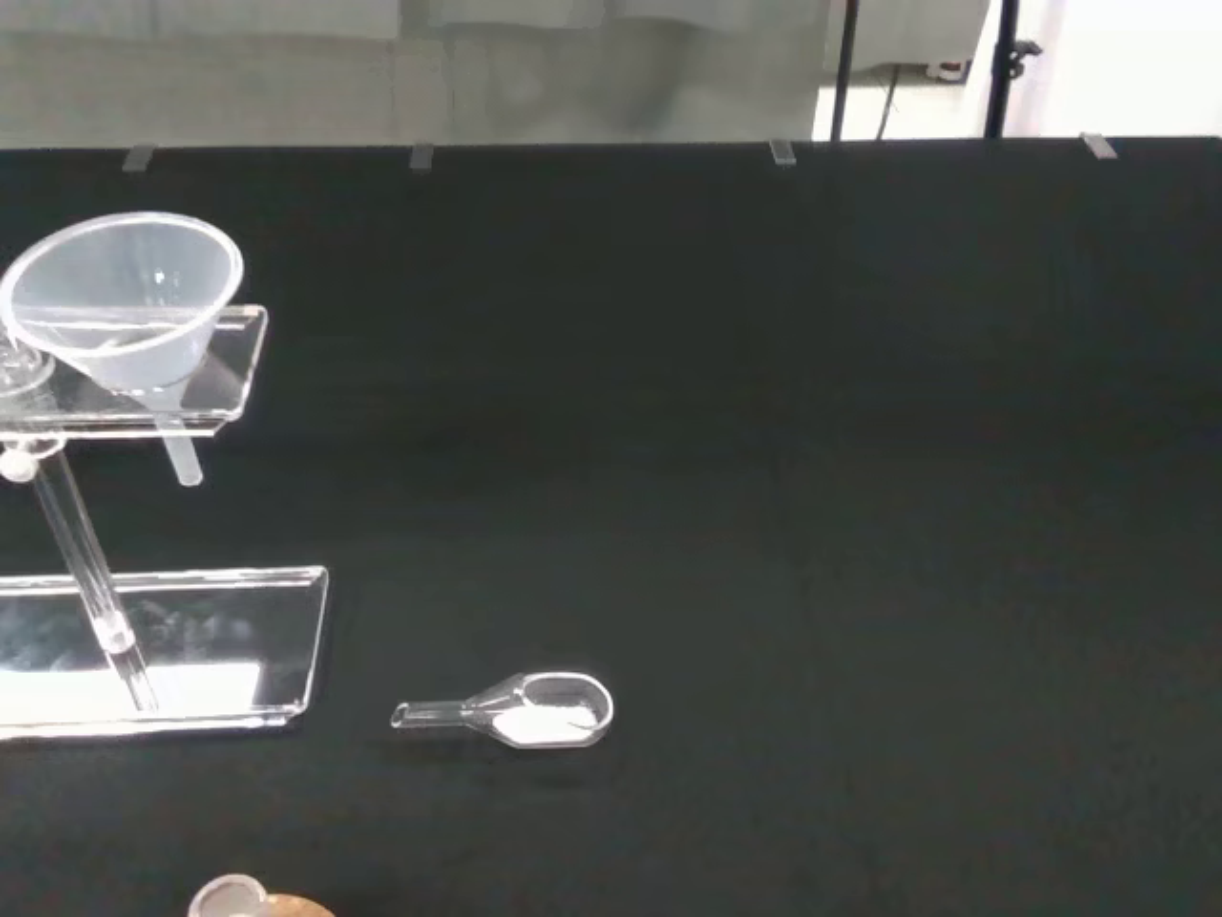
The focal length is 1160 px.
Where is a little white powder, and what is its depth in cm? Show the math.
Pixel: (545, 719)
Edge pixels: (493, 725), (594, 725)
Span in the image = 594 − 493 = 101 px
Actual span ≈ 4.9 cm
Depth = focal length × actual span / span in the image = 1160 × 4.9 / 101 = 56.3 cm
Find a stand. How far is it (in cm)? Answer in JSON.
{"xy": [134, 648], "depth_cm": 59.5}
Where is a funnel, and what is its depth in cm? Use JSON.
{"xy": [125, 304], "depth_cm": 48.8}
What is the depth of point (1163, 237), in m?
0.930
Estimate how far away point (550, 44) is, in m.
1.309
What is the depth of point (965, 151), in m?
1.026
